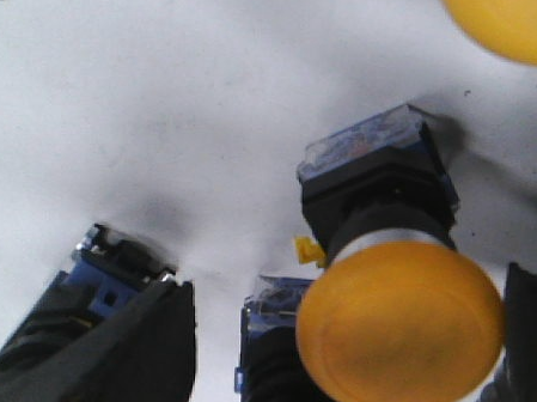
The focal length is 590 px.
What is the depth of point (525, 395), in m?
0.106
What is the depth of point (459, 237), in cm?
18.6
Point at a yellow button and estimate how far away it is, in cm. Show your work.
Location: (400, 323)
Endpoints: (297, 328), (502, 328)
Apparent size = 502 − 297 = 205 px
Real size ≈ 3.7 cm
Depth = focal length × real size ÷ apparent size = 590 × 3.7 ÷ 205 = 10.6 cm
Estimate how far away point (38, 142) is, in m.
0.168
